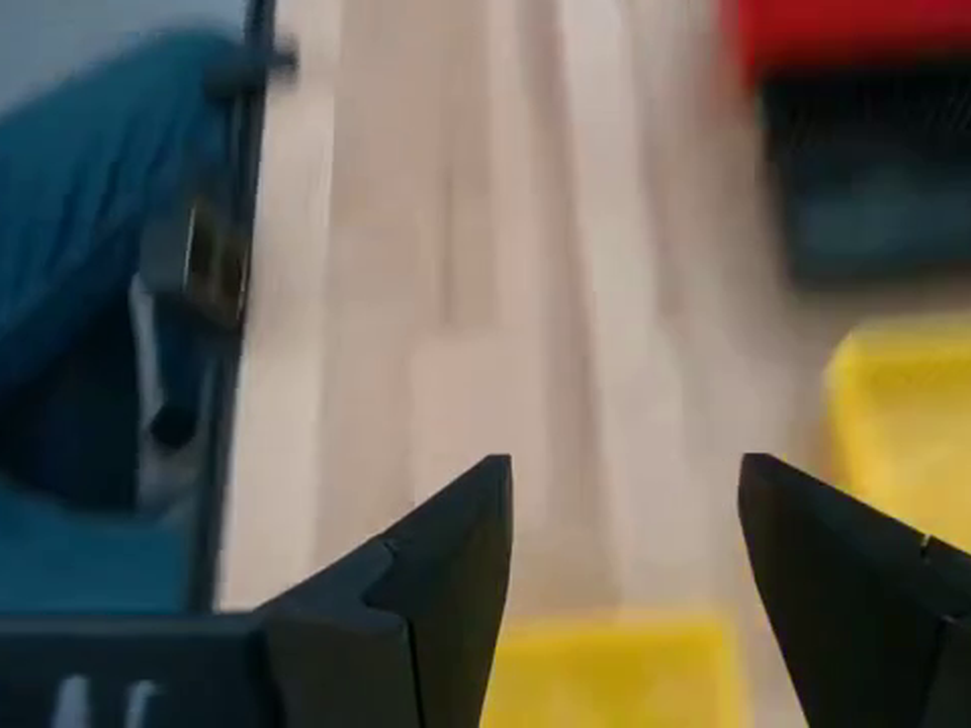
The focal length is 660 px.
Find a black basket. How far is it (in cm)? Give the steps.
Position in the image: (949, 160)
Endpoints: (946, 58), (970, 263)
Size in the image = sqrt((970 - 946)^2 + (263 - 58)^2) = 206 px
True size ≈ 10.5 cm
Depth = focal length * true size / size in the image = 660 * 10.5 / 206 = 33.6 cm
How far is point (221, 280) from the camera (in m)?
0.35
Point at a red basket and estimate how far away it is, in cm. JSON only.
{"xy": [791, 31], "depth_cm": 32.4}
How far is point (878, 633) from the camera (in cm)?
6.7
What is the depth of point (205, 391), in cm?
34.6
